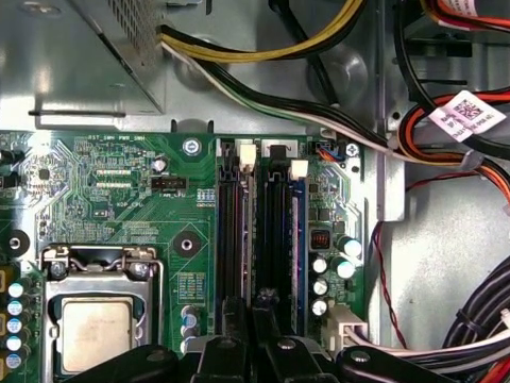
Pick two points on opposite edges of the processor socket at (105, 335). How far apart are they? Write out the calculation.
Real size ≈ 3.0 cm
Edge pixels: (61, 335), (133, 335)
Size in the image = 133 − 61 = 72 px
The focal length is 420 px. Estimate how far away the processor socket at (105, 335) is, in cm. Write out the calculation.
Distance = focal length × real size / size in the image = 420 × 3.0 / 72 = 17.5 cm
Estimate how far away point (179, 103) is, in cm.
19.9
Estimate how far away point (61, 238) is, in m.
0.185
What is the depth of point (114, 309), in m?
0.179
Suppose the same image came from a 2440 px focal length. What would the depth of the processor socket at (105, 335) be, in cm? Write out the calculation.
Distance = focal length × real size / size in the image = 2440 × 3.0 / 72 = 101.7 cm
